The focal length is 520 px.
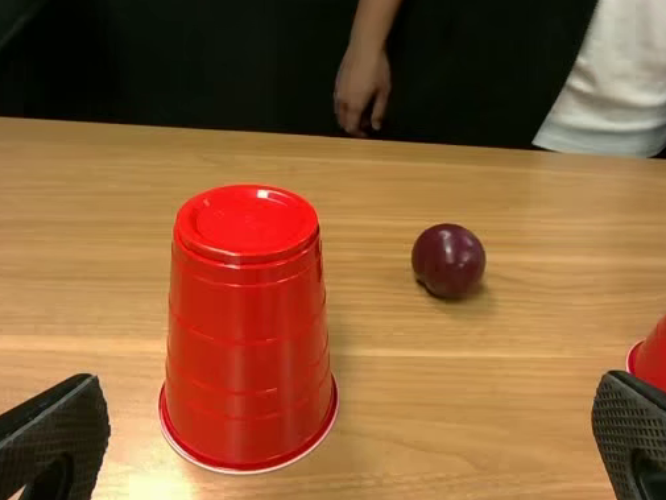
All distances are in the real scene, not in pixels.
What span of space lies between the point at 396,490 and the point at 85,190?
14.42 inches

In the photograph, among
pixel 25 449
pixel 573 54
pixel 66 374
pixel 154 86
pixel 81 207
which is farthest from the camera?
pixel 154 86

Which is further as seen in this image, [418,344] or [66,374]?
[418,344]

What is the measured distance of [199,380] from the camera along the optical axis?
229 millimetres

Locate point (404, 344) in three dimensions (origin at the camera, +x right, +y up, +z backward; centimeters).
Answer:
(4.5, -6.0, -33.0)

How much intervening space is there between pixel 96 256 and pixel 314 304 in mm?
222

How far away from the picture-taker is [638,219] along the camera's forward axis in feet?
1.635

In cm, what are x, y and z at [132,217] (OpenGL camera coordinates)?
(-16.6, 2.8, -42.9)

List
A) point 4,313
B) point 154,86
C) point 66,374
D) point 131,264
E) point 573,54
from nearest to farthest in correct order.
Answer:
point 66,374 → point 4,313 → point 131,264 → point 573,54 → point 154,86

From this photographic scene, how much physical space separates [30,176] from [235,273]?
0.367m

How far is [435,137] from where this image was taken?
0.679 meters

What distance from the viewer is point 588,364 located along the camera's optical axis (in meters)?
0.326

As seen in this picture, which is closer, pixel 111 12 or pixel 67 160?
pixel 67 160

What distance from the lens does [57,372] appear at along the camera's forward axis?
0.952 feet

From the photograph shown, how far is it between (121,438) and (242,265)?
4.89 inches

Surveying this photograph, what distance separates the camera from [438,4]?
0.597 m

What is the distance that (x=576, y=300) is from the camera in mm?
383

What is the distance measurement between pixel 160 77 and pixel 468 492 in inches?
24.23

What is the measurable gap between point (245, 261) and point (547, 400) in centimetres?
20.4

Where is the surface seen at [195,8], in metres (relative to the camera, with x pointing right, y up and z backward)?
(-0.169, 0.299, -0.625)

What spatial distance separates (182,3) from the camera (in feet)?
2.040

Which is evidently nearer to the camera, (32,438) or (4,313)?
(32,438)

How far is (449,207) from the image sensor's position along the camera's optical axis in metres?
0.487
